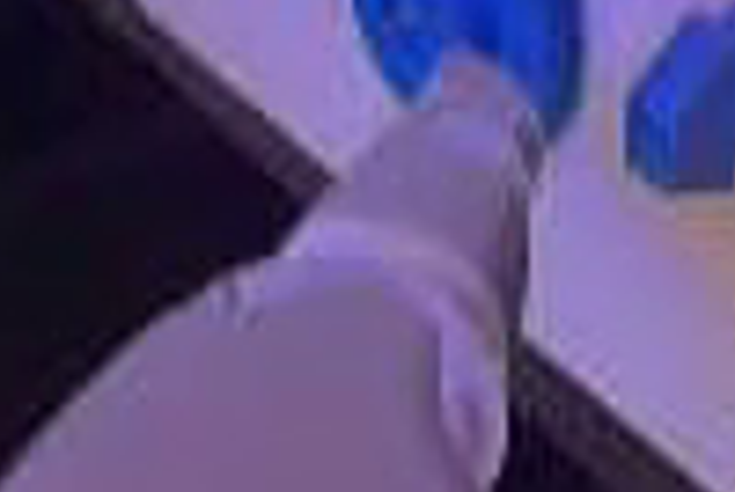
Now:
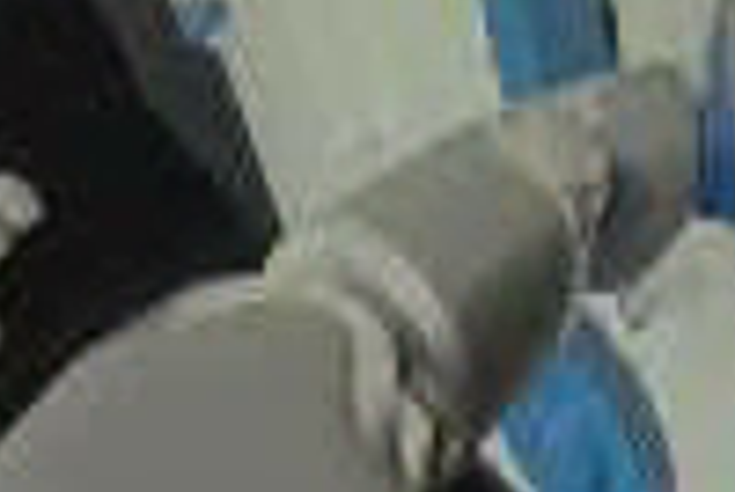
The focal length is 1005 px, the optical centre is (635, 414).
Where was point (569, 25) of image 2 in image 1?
out of view
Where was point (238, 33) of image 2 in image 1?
out of view
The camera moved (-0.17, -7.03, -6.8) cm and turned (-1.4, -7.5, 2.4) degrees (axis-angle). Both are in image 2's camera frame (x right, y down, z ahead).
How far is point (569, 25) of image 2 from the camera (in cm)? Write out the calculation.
Same point in image 1: out of view, so can't triangulate
Depth by eye ≈ 15.0 cm
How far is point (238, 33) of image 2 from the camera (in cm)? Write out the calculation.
Same point in image 1: out of view, so can't triangulate
Depth by eye ≈ 32.3 cm
